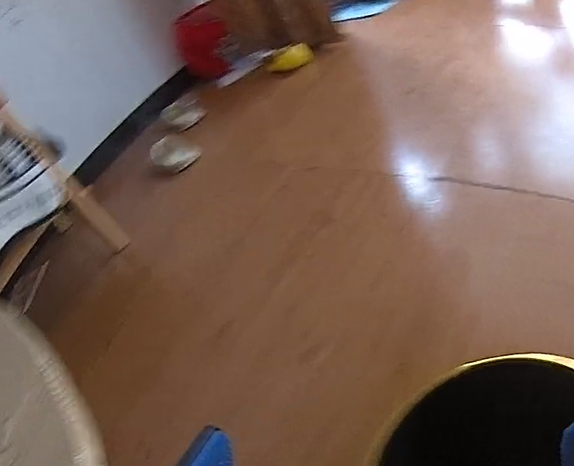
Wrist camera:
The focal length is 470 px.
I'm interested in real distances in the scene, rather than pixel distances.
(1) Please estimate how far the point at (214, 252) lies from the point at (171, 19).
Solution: 5.0 feet
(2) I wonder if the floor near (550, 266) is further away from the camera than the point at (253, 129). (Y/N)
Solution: N
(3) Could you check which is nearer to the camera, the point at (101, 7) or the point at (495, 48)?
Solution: the point at (495, 48)
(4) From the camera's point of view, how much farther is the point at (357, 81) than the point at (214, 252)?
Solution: 1.0 feet
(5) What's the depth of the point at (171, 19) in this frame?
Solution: 6.8 feet
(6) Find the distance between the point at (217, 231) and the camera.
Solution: 3.8 feet
